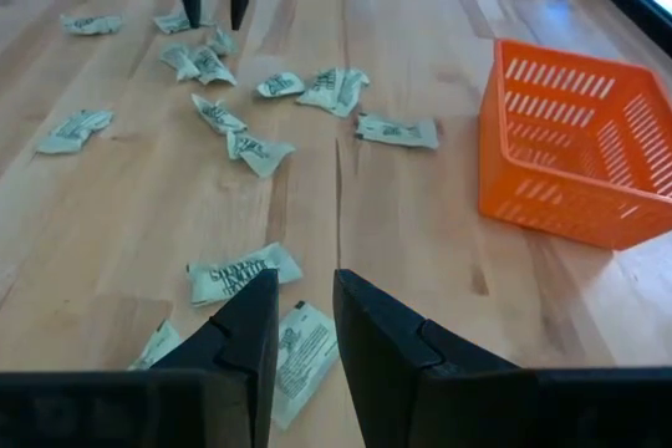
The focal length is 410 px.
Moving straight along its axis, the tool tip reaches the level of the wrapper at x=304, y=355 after 6.7 cm.
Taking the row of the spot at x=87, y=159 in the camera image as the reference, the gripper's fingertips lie below it.
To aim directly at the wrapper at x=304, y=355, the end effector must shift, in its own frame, down.
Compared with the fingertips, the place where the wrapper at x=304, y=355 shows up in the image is lower.
